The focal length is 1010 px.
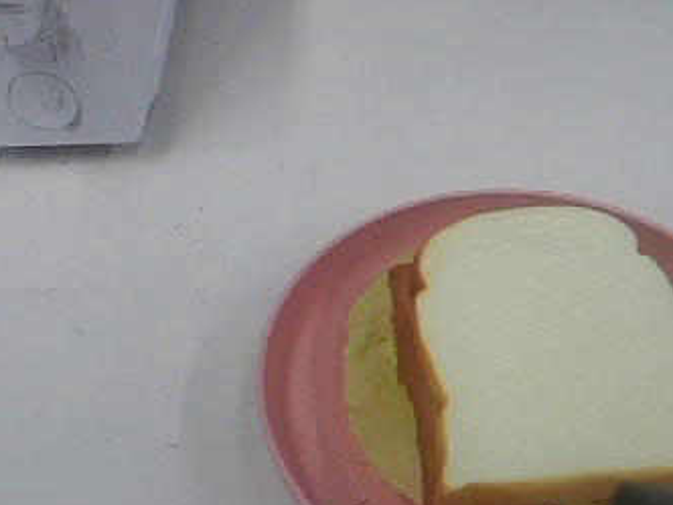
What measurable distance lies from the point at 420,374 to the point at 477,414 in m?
0.032

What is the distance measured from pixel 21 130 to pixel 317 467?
246 mm

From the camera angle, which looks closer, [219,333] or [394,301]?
[394,301]

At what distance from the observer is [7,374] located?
447mm

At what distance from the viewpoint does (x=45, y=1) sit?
0.461 metres

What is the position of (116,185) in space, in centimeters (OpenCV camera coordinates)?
(-11.6, -3.5, 53.1)

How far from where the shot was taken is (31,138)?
52.6 centimetres

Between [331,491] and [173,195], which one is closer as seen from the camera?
[331,491]

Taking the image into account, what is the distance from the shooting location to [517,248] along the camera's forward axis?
419 mm

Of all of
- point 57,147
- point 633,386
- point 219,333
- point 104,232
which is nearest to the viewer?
point 633,386

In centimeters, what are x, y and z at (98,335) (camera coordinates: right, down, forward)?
(-11.0, 3.8, 46.1)

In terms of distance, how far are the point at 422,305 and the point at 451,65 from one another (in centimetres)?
23.2

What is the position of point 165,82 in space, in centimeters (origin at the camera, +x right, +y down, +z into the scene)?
(-10.0, -9.9, 59.1)

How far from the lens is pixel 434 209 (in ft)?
1.535

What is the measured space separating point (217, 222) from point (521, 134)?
169 millimetres

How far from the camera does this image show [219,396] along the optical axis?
0.435 metres

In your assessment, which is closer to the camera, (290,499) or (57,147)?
(290,499)

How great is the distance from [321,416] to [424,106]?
216mm

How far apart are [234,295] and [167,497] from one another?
110 mm

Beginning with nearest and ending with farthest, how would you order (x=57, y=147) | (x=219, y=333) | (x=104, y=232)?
(x=219, y=333) → (x=104, y=232) → (x=57, y=147)

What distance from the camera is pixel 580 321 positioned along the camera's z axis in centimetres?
39.2

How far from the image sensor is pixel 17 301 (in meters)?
0.478

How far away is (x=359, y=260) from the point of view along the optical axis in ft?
1.505
